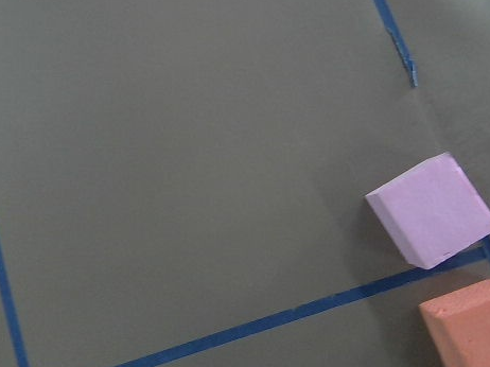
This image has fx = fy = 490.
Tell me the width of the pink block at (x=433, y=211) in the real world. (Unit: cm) 7.1 cm
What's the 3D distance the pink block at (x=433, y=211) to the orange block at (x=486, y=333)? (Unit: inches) 3.4 in
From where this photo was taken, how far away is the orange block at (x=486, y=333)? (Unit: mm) 336 mm
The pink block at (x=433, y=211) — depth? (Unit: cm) 35.5 cm
